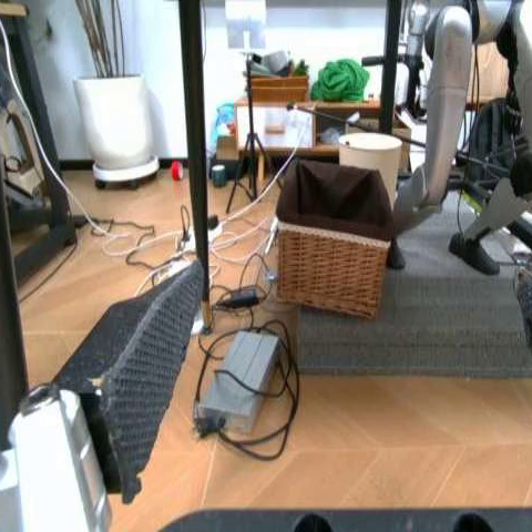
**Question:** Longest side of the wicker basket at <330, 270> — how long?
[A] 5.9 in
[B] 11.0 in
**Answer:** [B] 11.0 in

